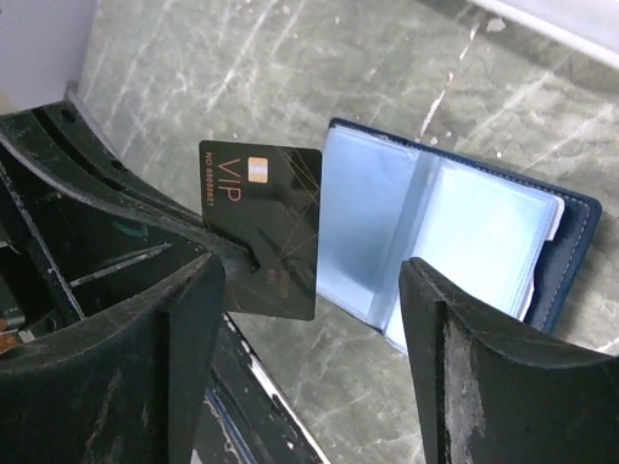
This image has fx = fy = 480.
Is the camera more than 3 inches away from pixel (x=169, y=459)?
yep
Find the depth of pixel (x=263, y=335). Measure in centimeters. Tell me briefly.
Pixel (x=263, y=335) appears at a camera distance of 34 centimeters.
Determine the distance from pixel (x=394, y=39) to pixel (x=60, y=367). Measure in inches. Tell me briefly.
The real-world distance between pixel (x=394, y=39) and pixel (x=60, y=367) is approximately 9 inches.
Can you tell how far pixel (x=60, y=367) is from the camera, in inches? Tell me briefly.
Pixel (x=60, y=367) has a depth from the camera of 3 inches.
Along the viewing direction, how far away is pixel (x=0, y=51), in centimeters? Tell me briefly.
In camera coordinates, pixel (x=0, y=51) has a depth of 56 centimeters.
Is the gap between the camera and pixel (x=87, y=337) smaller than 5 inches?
yep
